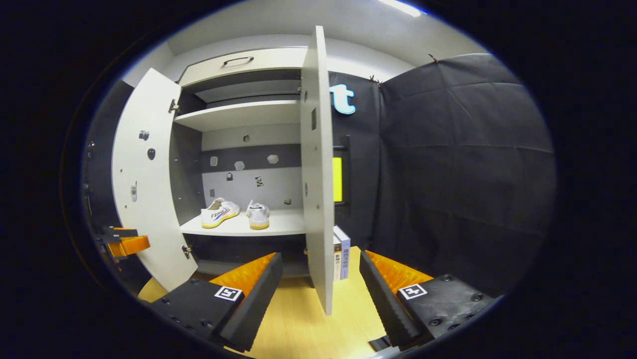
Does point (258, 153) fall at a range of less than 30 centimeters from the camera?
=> no
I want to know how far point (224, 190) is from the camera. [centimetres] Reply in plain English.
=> Point (224, 190) appears at a camera distance of 65.8 centimeters.
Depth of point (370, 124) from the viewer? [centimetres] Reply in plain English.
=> The camera sees point (370, 124) at a depth of 104.1 centimeters.
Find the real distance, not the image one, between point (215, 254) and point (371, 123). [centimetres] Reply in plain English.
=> Going straight from point (215, 254) to point (371, 123) covers 131.4 centimeters.
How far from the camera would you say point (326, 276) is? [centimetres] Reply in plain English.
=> The camera's distance to point (326, 276) comes out to 22.0 centimeters.
